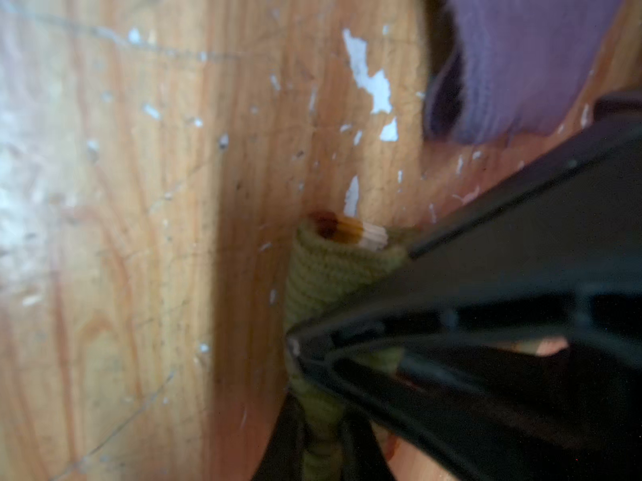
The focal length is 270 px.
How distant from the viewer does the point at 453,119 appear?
0.274ft

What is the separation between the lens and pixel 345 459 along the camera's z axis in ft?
0.22

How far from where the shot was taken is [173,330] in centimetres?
6.9

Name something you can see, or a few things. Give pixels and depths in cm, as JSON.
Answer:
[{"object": "purple sock", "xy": [529, 63], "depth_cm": 7.4}, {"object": "table", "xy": [375, 91], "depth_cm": 7.3}]

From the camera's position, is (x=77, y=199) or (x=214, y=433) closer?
(x=77, y=199)

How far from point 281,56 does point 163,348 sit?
0.07 metres

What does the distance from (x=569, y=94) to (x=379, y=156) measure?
2.83 inches

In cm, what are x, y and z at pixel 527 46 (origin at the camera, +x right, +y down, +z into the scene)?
(5.6, -5.0, 7.2)

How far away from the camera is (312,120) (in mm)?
67

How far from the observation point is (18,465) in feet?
0.21

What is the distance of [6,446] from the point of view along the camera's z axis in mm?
61

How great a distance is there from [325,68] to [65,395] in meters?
0.09

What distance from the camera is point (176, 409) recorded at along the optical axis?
78mm

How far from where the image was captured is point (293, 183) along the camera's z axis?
71mm

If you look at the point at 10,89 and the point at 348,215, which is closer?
the point at 10,89

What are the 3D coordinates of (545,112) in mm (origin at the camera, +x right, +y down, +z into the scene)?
(75, -40, 89)

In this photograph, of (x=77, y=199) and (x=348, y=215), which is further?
(x=348, y=215)

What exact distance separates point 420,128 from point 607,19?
68 mm
